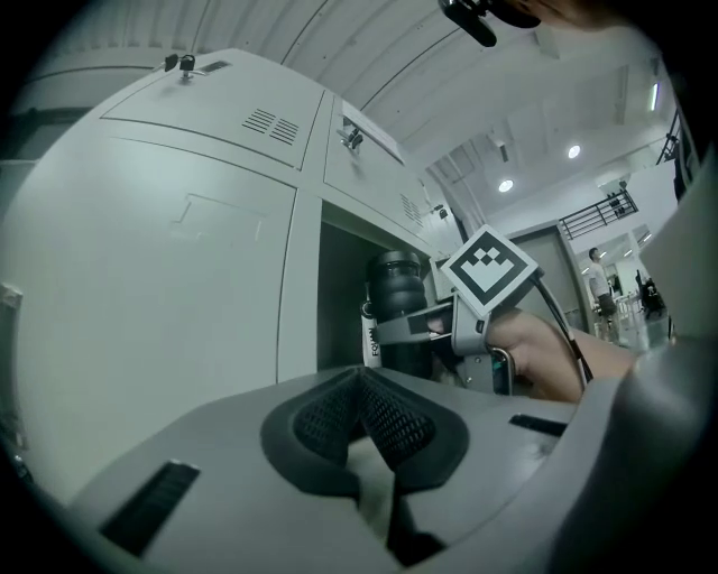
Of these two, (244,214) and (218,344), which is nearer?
(218,344)

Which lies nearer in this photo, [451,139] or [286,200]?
[286,200]

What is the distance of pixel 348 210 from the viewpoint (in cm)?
19.9

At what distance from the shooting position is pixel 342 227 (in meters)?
0.214

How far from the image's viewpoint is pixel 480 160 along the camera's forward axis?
3.182 m

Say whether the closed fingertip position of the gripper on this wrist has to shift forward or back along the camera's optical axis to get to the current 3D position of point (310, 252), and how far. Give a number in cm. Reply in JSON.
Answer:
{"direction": "forward", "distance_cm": 3.7}

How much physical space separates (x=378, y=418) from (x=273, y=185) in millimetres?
205

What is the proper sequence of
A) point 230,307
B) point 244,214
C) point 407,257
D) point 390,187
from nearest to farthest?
point 230,307
point 244,214
point 407,257
point 390,187

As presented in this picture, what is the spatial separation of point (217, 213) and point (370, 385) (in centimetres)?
16.2

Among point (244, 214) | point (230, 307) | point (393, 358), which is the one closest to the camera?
point (230, 307)

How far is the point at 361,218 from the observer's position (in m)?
0.213

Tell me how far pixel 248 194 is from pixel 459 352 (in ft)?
0.768

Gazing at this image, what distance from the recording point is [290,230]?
139 mm

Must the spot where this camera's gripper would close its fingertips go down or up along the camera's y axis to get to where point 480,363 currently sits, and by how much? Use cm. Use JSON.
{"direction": "down", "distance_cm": 2.0}

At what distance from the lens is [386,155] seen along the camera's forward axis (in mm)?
367

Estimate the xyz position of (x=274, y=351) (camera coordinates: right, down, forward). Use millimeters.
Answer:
(-58, 45, 105)

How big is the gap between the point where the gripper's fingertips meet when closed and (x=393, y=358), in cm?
9.8

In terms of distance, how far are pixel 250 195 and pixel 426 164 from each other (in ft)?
6.353

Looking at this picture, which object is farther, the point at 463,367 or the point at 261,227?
the point at 463,367

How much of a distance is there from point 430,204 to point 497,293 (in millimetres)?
431

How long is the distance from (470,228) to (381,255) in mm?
6315

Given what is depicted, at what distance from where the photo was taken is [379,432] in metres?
0.081

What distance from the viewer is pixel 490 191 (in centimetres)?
360.0

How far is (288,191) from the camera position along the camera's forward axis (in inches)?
5.83

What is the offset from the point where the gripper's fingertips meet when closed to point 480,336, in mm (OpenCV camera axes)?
(94, -10, 12)

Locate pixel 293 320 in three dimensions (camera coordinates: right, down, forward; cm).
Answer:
(-4.9, 2.5, 12.0)

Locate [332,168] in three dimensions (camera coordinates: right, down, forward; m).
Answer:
(-0.037, -0.162, 0.205)
